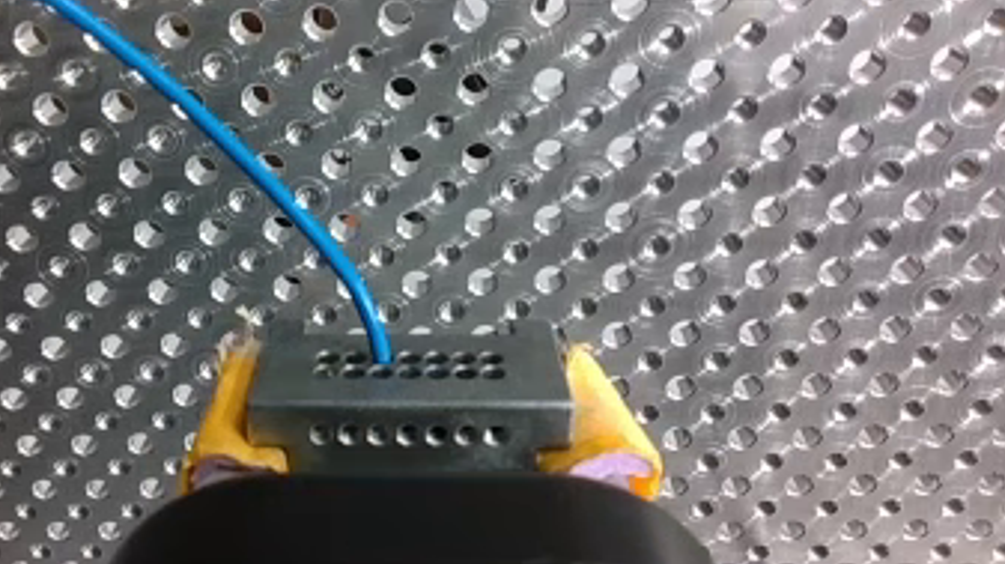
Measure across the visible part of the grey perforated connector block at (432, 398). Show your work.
Real size ≈ 4.0 cm
Endpoints: (251, 398), (568, 398)
Size in the image = 568 - 251 = 317 px
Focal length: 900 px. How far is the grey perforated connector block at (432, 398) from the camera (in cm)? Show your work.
Distance from the camera = focal length * real size / size in the image = 900 * 4.0 / 317 = 11.4 cm
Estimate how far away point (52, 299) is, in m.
0.29
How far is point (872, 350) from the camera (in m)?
0.27
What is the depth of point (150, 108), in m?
0.25
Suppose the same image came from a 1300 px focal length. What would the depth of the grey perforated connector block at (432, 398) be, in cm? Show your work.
Distance from the camera = focal length * real size / size in the image = 1300 * 4.0 / 317 = 16.4 cm
